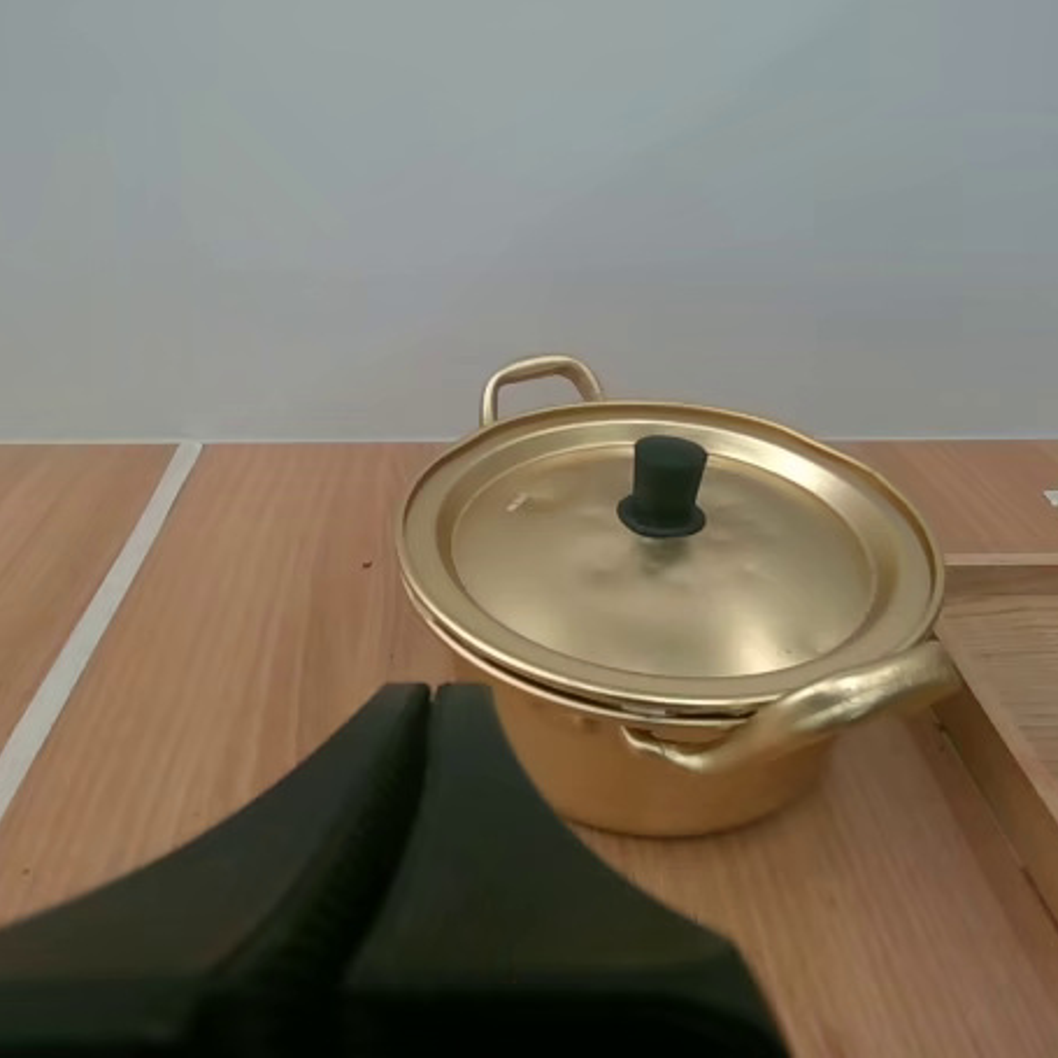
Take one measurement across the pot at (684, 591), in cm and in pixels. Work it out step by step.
Actual size ≈ 18.8 cm
Edge pixels: (530, 359), (816, 781)
Size in the image = √((816 - 530)² + (781 - 359)²) = 510 px
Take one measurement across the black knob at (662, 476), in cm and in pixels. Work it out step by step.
Actual size ≈ 3.1 cm
Edge pixels: (660, 536), (664, 436)
Size in the image = √((664 - 660)² + (536 - 436)²) = 100 px
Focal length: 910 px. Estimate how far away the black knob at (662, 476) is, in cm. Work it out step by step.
Depth = focal length × actual size / size in the image = 910 × 3.1 / 100 = 28.2 cm
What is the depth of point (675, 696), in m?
0.219
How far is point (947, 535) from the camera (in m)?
0.422
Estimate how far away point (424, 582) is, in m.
0.262
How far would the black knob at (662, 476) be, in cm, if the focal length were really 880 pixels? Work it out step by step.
Depth = focal length × actual size / size in the image = 880 × 3.1 / 100 = 27.3 cm
